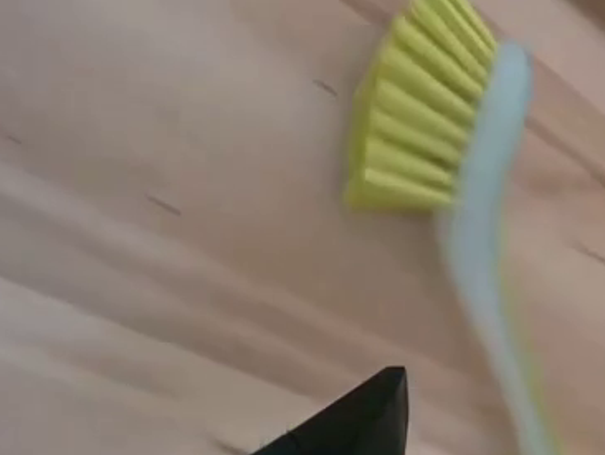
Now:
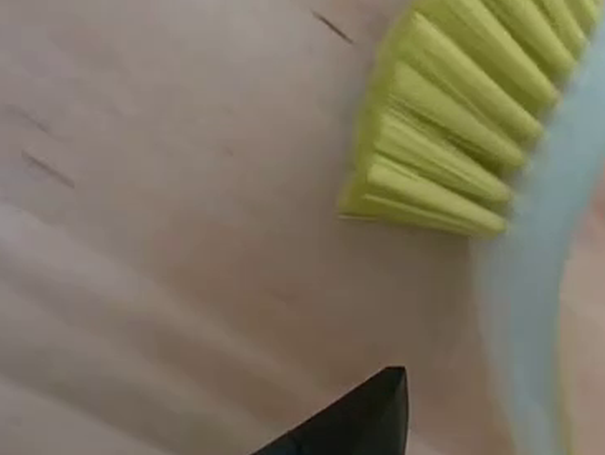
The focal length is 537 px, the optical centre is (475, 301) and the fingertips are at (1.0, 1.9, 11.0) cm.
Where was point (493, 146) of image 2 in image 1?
[439, 152]
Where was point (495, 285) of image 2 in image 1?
[453, 241]
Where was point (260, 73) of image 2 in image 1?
[279, 121]
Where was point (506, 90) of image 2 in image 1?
[438, 114]
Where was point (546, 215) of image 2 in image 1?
[479, 193]
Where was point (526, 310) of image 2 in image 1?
[478, 256]
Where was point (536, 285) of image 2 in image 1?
[481, 238]
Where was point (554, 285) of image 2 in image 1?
[494, 240]
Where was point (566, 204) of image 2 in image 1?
[491, 182]
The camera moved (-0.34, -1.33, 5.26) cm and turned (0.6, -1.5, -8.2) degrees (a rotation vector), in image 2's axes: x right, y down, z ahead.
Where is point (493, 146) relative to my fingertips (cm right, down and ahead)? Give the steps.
Match in image 1: (439, 152)
Lens distortion: small
With the camera's turn undone = (439, 152) rotated by (-0.6, 1.5, 8.2) degrees = (474, 156)
Shift in x = 474 − 493 = -19 px
Pixels from centre = 474 − 475 = -1 px
Depth = (focal length × move right − pixels from centre × move ahead) ÷ shift = (537 × (-0.34) − (-1) × 5.26) ÷ (-19) = (-182.58 − (-5.26)) ÷ (-19) = -177.32 ÷ (-19) = 9.3 cm
Right of the camera = (x − centre x) × depth ÷ focal length = (493 − 475) × 9.3 ÷ 537 = 0.3 cm
Down from the camera = (y − centre y) × depth ÷ focal length = (146 − 301) × 9.3 ÷ 537 = -2.7 cm
From the fingertips = (right, down, depth) − fingertips = (0.3, -2.7, 9.3) − (1.0, 1.9, 11.0) = (-0.7, -4.6, -1.7) cm
Between the fingers? no
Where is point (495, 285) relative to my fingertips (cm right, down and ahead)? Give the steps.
Match in image 1: (453, 241)
Lens distortion: small
With the camera's turn undone = (453, 241) rotated by (-0.6, 1.5, 8.2) degrees = (475, 245)
Shift in y = 245 − 285 = -40 px
Pixels from centre = 245 − 301 = -56 px
Depth = (focal length × move down − pixels from centre × move ahead) ÷ shift = (537 × (-1.33) − (-56) × 5.26) ÷ (-40) = (-714.21 − (-294.56)) ÷ (-40) = -419.65 ÷ (-40) = 10.5 cm
Right of the camera = (x − centre x) × depth ÷ focal length = (495 − 475) × 10.5 ÷ 537 = 0.4 cm
Down from the camera = (y − centre y) × depth ÷ focal length = (285 − 301) × 10.5 ÷ 537 = -0.3 cm
From the fingertips = (right, down, depth) − fingertips = (0.4, -0.3, 10.5) − (1.0, 1.9, 11.0) = (-0.6, -2.2, -0.5) cm
Between the fingers? no
